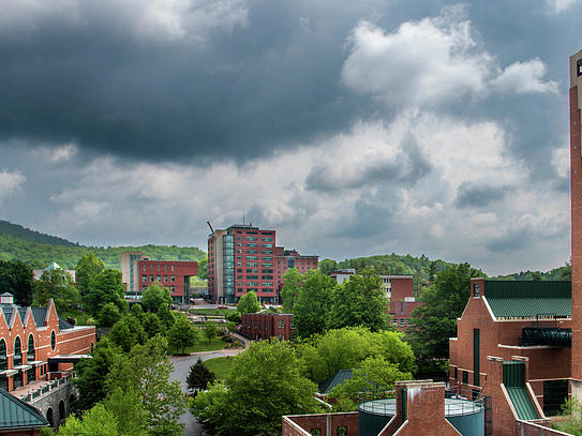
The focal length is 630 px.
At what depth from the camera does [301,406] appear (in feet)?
165

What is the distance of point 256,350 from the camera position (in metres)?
52.0

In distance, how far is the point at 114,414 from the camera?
43.8 meters

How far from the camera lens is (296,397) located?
49.7m

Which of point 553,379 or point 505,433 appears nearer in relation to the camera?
point 505,433

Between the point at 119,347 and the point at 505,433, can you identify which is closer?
the point at 505,433

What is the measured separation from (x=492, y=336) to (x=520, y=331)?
2812 millimetres

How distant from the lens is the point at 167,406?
48814mm

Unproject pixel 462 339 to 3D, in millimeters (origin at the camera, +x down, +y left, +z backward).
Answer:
(12686, -17927, -64241)

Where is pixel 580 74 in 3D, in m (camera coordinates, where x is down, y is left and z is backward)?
(-12.95, -26.03, -55.13)

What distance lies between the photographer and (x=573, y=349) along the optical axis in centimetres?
5295

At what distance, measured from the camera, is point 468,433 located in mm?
35184

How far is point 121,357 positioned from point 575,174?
1735 inches

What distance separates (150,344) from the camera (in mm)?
55127

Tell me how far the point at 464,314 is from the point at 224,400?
89.9ft

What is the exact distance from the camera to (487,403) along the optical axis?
4929 centimetres

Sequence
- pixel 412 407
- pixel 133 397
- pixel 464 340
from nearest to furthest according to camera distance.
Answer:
pixel 412 407 → pixel 133 397 → pixel 464 340

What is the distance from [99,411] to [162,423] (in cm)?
1044

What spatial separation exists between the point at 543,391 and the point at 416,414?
2804cm

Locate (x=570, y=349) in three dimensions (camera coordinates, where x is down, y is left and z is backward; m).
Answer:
(12.12, -25.68, -55.32)

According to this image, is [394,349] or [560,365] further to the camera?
[394,349]

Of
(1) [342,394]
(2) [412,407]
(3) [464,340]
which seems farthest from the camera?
(3) [464,340]

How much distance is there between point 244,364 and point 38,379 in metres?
27.5
